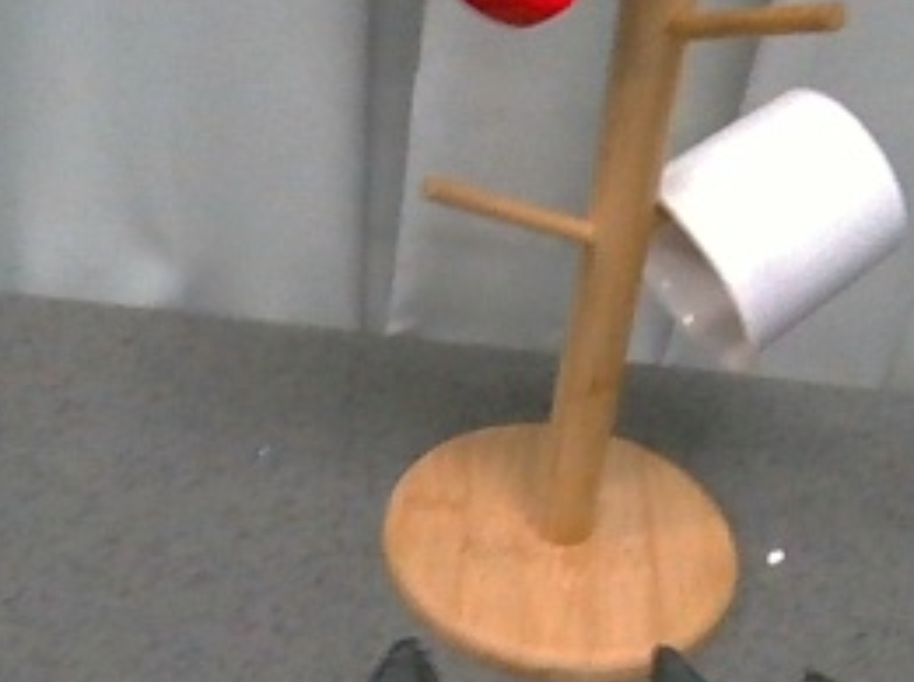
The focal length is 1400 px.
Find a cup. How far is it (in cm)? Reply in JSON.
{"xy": [782, 204], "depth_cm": 42.8}
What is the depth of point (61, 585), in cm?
49.4
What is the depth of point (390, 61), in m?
0.573
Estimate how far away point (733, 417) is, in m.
0.608
